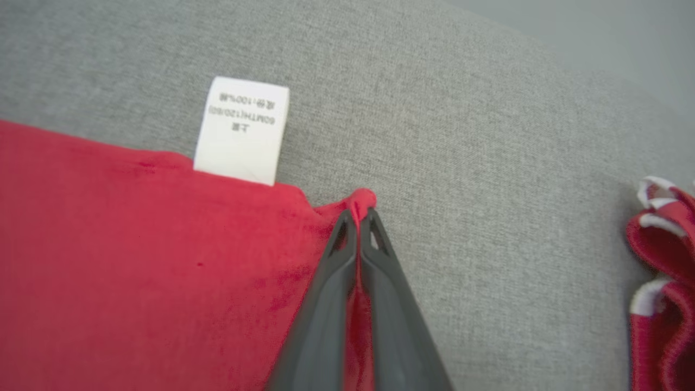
Question: i need the depth for the white care label
[m]
Answer: Around 0.086 m.

Question: Find the true width of the white care label. [m]
Answer: Around 0.026 m.

Question: What is the depth value of the garment at pixel (160, 254)? [m]
Answer: Around 0.084 m.

Question: What is the direct line distance between the white care label at pixel (247, 105) and the garment at pixel (160, 254)? [m]
Answer: Around 0.055 m.

